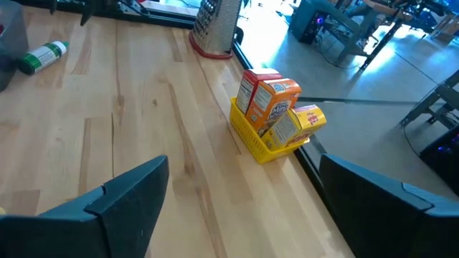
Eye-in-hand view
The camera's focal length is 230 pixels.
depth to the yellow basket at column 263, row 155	43.8 cm
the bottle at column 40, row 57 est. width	3.5 cm
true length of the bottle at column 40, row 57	11.0 cm
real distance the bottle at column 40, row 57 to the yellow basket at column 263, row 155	46.6 cm
